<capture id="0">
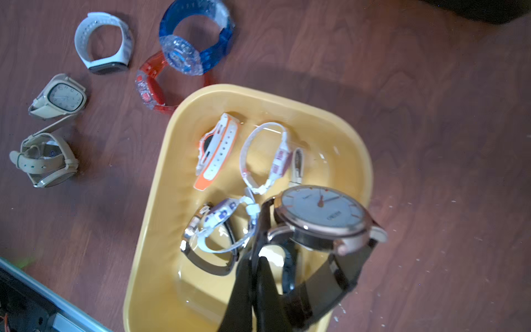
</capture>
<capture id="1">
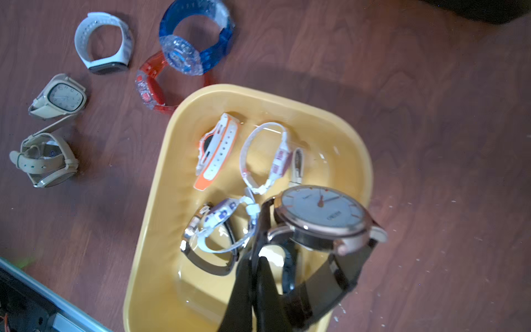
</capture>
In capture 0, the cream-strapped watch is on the left.
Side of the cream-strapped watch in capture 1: left.
